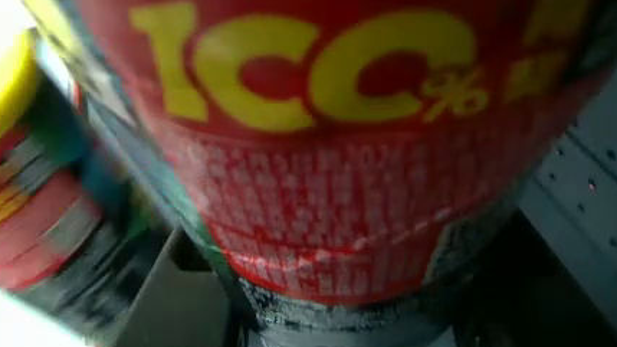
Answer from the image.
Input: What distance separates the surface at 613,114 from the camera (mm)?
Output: 196 mm
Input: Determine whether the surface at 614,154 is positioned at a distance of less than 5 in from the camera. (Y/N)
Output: N
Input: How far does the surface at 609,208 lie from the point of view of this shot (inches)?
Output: 8.9 in
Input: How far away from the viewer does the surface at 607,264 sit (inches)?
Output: 9.8 in
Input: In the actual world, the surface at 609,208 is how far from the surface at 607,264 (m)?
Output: 0.040 m
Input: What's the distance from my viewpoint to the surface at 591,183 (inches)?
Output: 9.1 in
